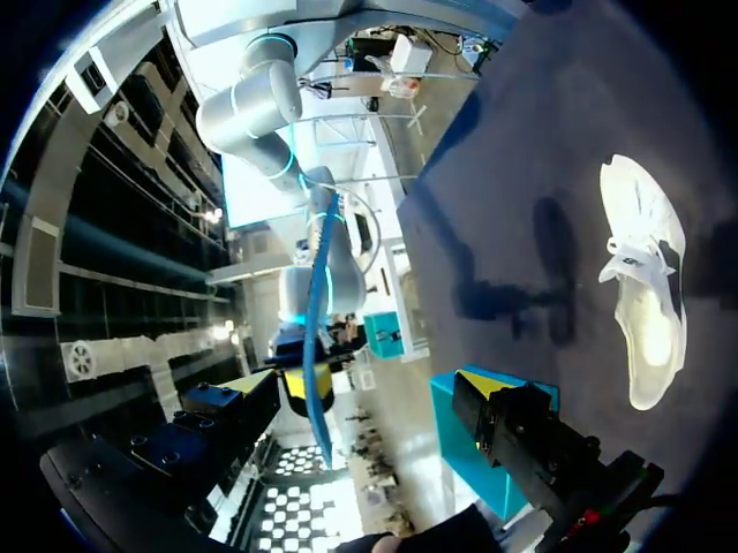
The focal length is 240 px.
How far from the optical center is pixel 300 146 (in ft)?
10.006

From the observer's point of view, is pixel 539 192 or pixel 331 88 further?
pixel 331 88

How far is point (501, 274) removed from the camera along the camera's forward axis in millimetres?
483

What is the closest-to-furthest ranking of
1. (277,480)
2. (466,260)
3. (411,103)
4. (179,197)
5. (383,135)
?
1. (466,260)
2. (411,103)
3. (383,135)
4. (179,197)
5. (277,480)

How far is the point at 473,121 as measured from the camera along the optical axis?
1.397 ft

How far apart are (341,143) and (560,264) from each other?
10.326ft

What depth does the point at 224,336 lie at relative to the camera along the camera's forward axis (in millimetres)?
6517

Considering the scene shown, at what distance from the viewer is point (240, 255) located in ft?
20.988

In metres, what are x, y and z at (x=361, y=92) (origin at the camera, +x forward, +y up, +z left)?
(2.276, 2.275, 0.065)

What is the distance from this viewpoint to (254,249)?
248.19 inches

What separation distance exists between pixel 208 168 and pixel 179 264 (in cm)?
271.2

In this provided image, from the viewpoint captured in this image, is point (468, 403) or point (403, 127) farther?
point (403, 127)

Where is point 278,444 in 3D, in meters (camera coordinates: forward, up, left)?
(6.754, -5.663, 3.093)

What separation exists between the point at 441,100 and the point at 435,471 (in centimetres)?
524.8

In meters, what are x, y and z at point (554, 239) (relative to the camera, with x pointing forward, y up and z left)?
(0.319, 0.073, -0.317)

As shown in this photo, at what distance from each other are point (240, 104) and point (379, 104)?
131.72 inches

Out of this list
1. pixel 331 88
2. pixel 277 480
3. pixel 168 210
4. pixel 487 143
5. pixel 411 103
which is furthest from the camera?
pixel 277 480

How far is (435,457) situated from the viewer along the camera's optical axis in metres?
3.243

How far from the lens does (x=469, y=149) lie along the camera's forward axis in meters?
0.474

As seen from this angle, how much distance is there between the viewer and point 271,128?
1.066 feet

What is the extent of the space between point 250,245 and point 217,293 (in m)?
1.864

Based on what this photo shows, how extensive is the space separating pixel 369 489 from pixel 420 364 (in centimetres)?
586.6

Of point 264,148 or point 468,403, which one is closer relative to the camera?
point 468,403
